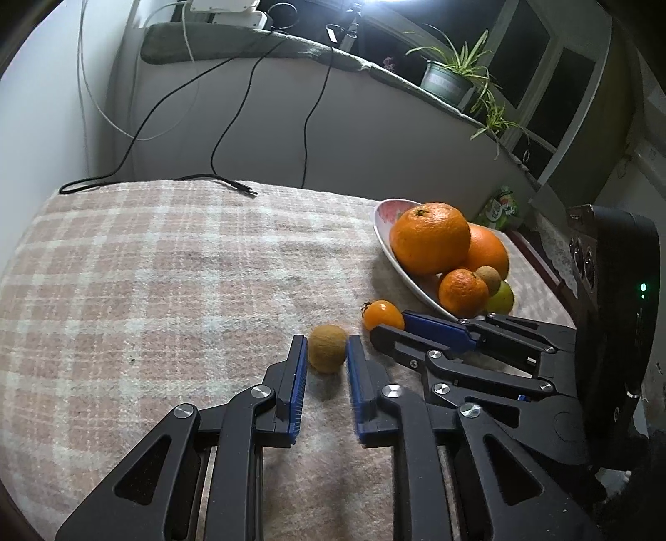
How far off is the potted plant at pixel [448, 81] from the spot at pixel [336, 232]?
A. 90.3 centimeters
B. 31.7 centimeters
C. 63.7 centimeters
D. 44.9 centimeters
C
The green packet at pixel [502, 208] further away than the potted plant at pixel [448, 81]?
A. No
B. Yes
B
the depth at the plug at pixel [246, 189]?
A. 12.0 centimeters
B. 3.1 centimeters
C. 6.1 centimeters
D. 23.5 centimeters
D
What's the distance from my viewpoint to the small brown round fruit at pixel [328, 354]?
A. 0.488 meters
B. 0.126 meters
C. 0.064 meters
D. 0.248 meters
B
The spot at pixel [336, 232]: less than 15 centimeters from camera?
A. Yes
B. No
B
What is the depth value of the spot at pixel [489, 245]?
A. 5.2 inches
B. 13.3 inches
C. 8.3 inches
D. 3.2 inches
C
